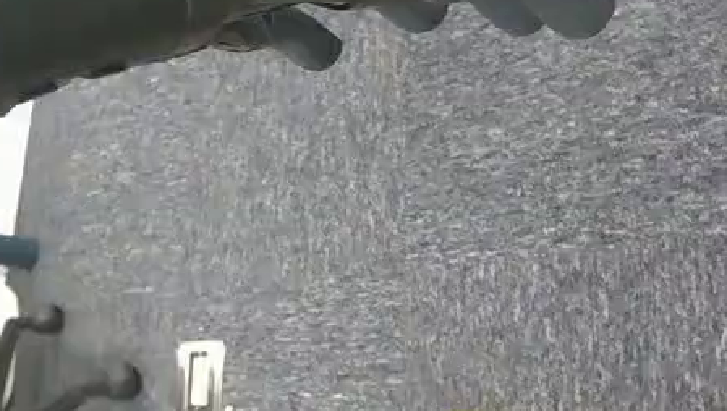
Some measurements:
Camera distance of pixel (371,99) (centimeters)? 75.8
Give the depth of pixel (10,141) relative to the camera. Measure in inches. 61.2
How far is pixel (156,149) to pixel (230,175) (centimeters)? 22.3
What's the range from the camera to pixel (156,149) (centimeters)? 111.0
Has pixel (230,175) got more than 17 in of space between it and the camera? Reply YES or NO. YES.
